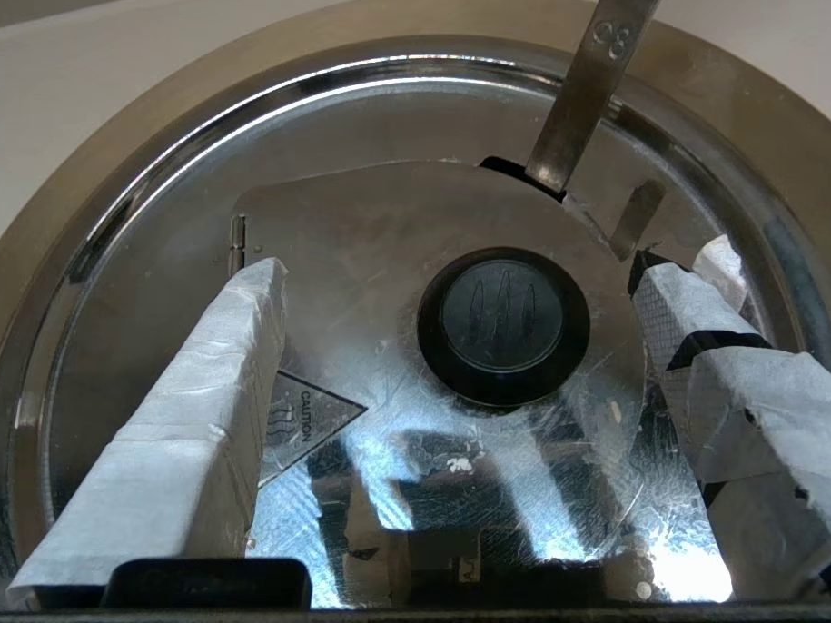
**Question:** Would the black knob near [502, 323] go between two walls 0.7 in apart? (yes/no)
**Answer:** no

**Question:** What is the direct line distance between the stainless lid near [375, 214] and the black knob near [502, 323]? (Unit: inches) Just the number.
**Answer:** 2.1

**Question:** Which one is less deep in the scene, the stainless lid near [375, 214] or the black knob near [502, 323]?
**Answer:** black knob

